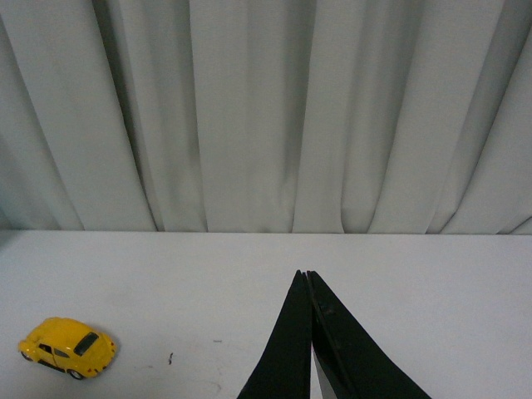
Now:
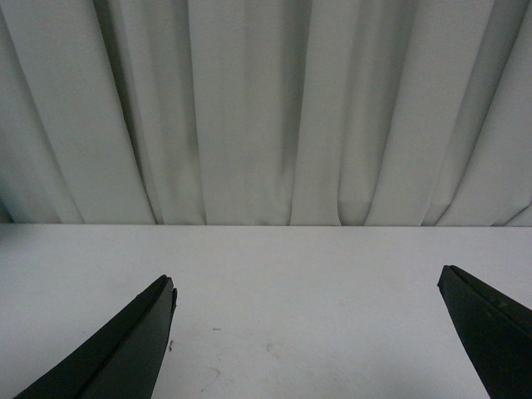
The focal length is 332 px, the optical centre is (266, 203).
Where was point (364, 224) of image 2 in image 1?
[368, 231]
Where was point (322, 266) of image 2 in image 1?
[325, 275]
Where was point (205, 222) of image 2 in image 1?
[206, 229]
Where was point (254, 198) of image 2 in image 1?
[256, 205]
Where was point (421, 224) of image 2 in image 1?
[426, 231]
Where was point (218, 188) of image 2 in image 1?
[219, 195]
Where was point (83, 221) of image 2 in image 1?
[83, 228]
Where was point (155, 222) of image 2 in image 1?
[156, 229]
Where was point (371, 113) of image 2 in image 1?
[376, 119]
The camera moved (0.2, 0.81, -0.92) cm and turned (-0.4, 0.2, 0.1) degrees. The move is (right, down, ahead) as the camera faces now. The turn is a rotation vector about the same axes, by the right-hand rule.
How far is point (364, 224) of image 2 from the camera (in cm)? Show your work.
Same point in image 1: (368, 231)
Lens distortion: small
With the camera's turn undone = (368, 231) rotated by (0.4, -0.2, -0.1) degrees = (367, 228)
Parallax in y = 228 - 224 = 4 px, too small to triangulate
Depth ≈ 58.7 cm
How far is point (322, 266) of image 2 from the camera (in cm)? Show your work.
Same point in image 1: (325, 275)
Lens distortion: small
With the camera's turn undone = (325, 275) rotated by (0.4, -0.2, -0.1) degrees = (324, 272)
Parallax in y = 272 - 266 = 6 px, too small to triangulate
Depth ≈ 50.4 cm
